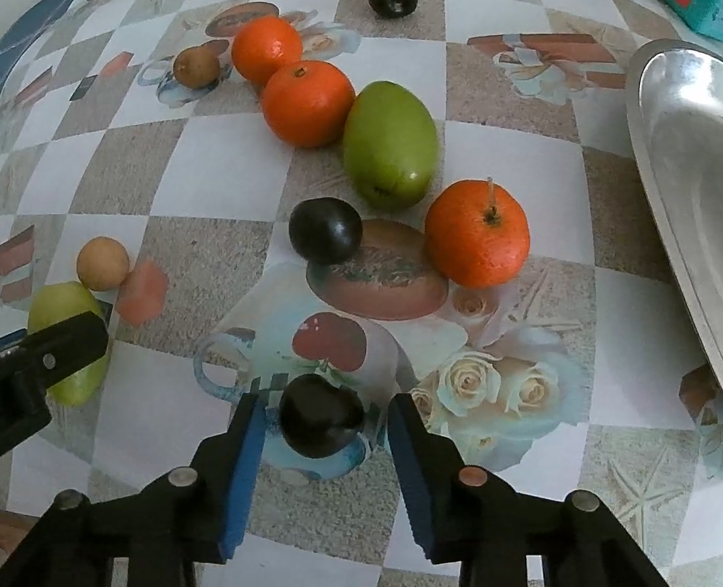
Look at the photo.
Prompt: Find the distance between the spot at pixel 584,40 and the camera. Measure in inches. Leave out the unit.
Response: 6.8

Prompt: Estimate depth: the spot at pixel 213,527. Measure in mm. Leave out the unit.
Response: 61

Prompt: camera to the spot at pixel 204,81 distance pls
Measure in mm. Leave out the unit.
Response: 177

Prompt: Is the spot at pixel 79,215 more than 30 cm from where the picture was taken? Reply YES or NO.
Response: NO.

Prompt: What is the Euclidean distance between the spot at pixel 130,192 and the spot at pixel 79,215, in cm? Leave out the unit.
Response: 3.8

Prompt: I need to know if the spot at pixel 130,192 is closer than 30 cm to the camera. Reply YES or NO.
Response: YES.

